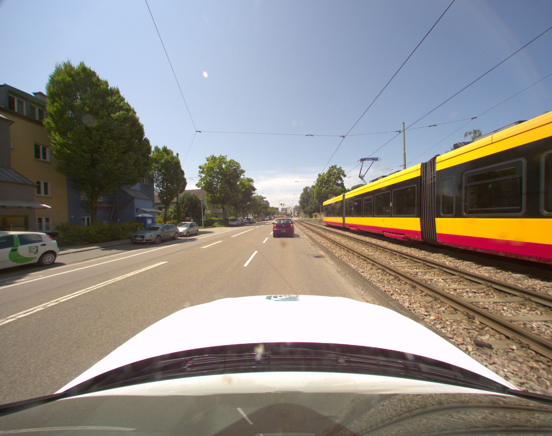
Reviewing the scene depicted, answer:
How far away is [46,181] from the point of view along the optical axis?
15.9 meters

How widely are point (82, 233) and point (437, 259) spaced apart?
20.2 meters

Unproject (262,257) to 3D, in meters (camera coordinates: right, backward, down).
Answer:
(-0.68, -7.92, 1.55)

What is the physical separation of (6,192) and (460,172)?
849 inches

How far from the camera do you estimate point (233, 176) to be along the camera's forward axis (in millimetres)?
46274

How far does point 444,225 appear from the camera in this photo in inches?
270

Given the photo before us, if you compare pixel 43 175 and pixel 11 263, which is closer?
pixel 11 263

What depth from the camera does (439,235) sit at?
23.3ft

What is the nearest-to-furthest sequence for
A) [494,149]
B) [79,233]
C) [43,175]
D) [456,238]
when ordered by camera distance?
1. [494,149]
2. [456,238]
3. [79,233]
4. [43,175]

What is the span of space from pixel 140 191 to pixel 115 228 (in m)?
10.3

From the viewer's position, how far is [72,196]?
17763 mm

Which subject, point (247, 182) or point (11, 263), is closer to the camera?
point (11, 263)

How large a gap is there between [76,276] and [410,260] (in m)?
10.3

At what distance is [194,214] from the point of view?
37.6m

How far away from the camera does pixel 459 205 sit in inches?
252

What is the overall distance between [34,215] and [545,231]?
2250cm

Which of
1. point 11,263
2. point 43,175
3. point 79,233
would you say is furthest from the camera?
point 43,175

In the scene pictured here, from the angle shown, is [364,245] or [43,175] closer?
[364,245]

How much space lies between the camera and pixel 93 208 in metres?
17.1

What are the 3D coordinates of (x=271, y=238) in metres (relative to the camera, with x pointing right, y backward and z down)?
(-0.60, -14.89, 1.56)

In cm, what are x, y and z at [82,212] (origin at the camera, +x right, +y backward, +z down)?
(-1773, -1860, -38)

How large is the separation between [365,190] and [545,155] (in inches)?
367

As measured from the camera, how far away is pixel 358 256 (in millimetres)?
7471
